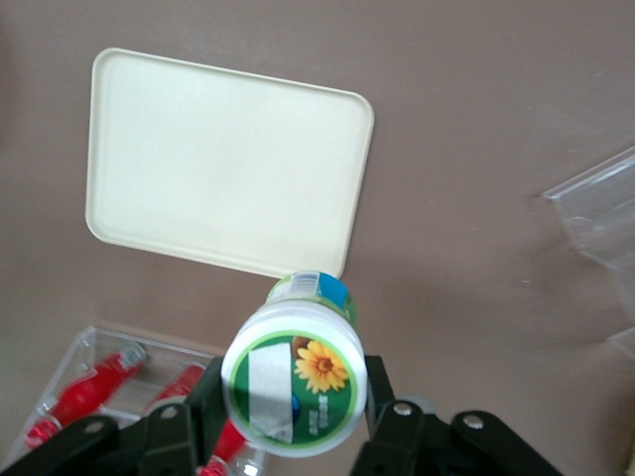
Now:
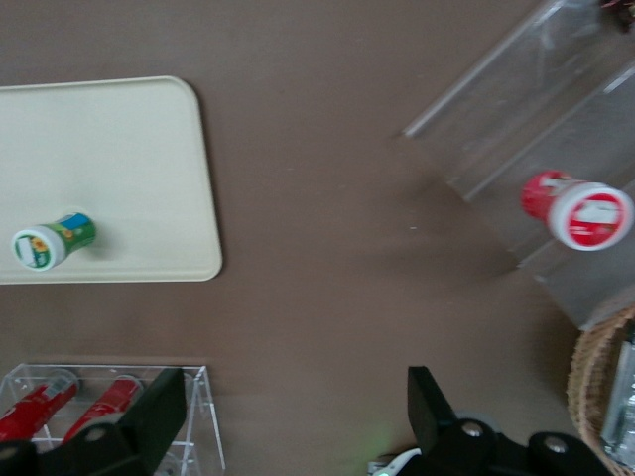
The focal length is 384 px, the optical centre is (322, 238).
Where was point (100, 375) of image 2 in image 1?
[169, 357]
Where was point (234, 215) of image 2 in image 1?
[366, 231]
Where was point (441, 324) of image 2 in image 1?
[523, 378]
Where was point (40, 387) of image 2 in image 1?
[115, 355]
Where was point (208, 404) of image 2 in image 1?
hidden
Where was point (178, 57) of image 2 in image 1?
[367, 79]
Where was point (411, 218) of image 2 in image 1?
[526, 272]
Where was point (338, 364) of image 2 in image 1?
[414, 397]
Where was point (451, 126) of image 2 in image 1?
[586, 200]
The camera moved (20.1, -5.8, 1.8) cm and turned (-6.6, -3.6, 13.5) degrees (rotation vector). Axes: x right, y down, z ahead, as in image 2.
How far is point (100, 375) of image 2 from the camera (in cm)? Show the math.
Match in image 1: (169, 357)
Lens distortion: small
Without the rotation = (169, 357) rotated by (6.6, 3.6, -13.5) degrees = (226, 336)
Shift in x = 226 - 100 = 126 px
Pixels from centre = 226 - 322 = -96 px
Depth = (focal length × move right - pixels from centre × move ahead) / shift = (384 × 20.1 - (-96) × 1.8) / 126 = (7718.4 - (-172.8)) / 126 = 7891.2 / 126 = 62.6 cm
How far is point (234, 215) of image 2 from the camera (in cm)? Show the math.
Match in image 1: (366, 231)
Lens distortion: small
Without the rotation = (366, 231) rotated by (6.6, 3.6, -13.5) degrees = (383, 173)
Shift in x = 383 - 234 = 149 px
Pixels from centre = 383 - 322 = 61 px
Depth = (focal length × move right - pixels from centre × move ahead) / shift = (384 × 20.1 - 61 × 1.8) / 149 = (7718.4 - 109.8) / 149 = 7608.6 / 149 = 51.1 cm
